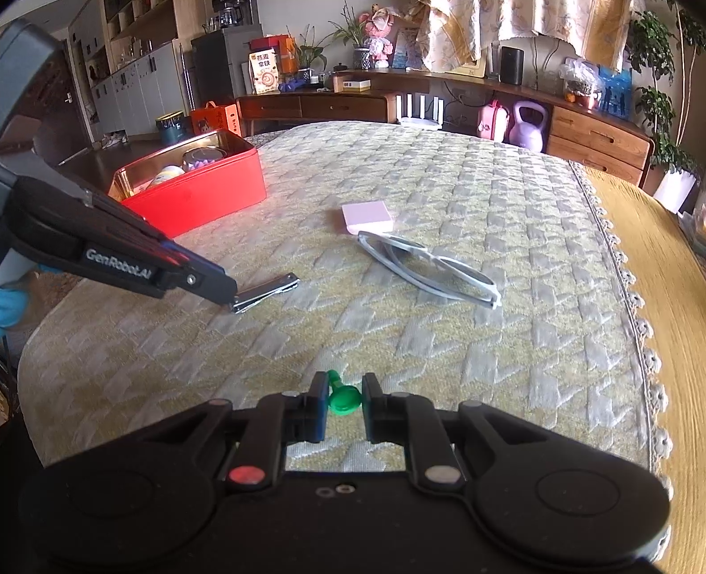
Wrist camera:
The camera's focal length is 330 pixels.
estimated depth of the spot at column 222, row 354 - 8.0 in
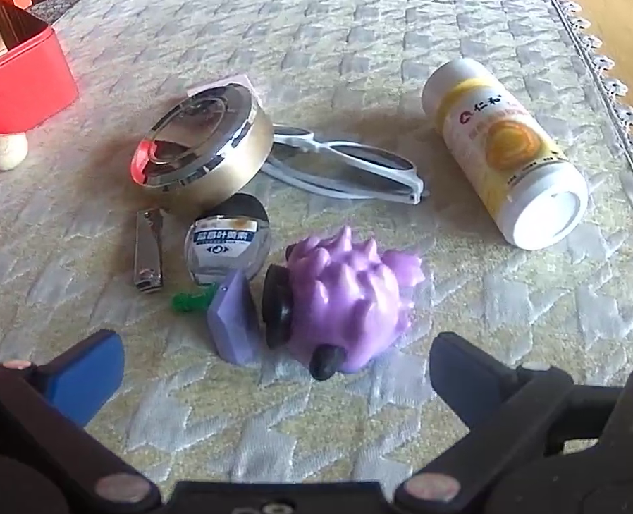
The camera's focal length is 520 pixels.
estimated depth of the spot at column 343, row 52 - 14.5 in
